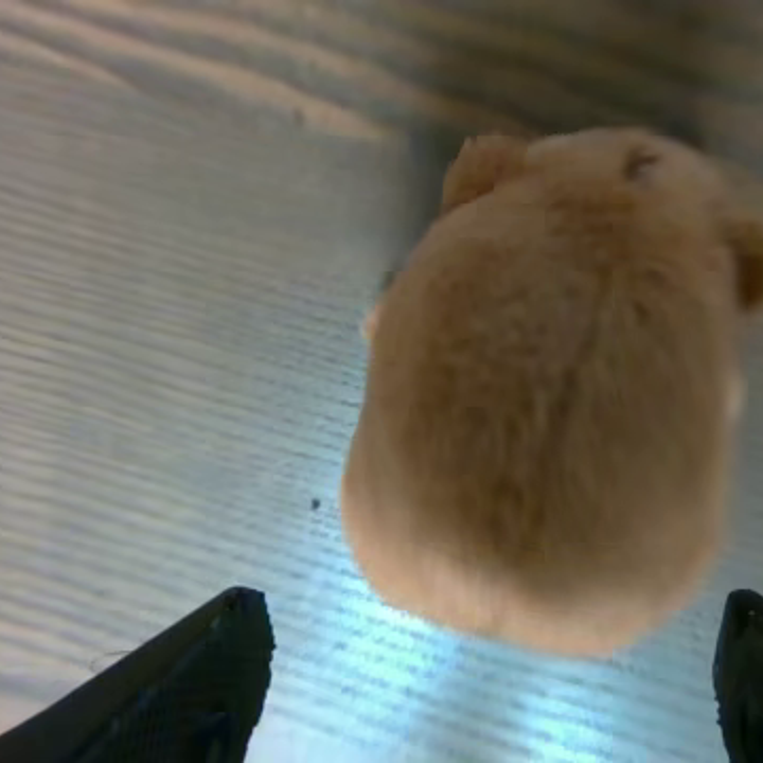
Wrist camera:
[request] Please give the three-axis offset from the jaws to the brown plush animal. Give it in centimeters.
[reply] 1.1 centimeters right, 1.0 centimeters up and 2.6 centimeters forward in the gripper frame.
